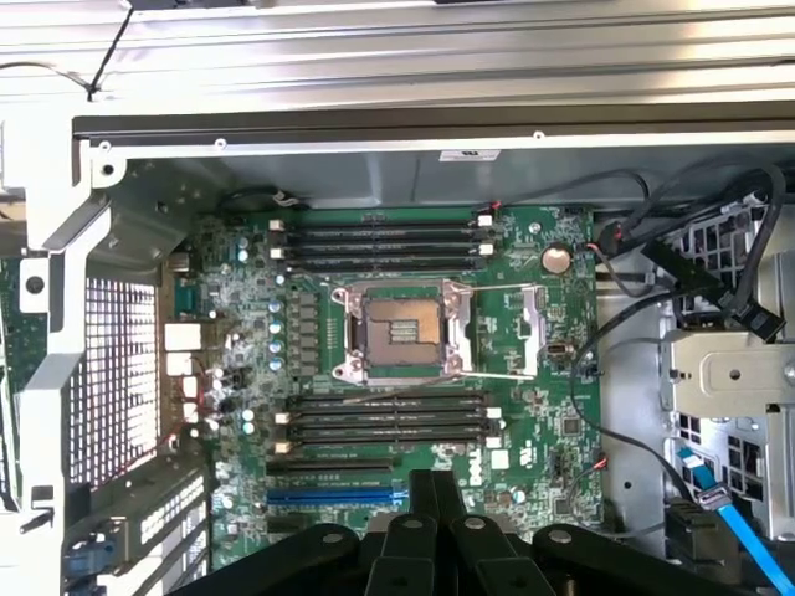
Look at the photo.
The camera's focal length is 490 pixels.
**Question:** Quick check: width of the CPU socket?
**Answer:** 8.7 centimeters

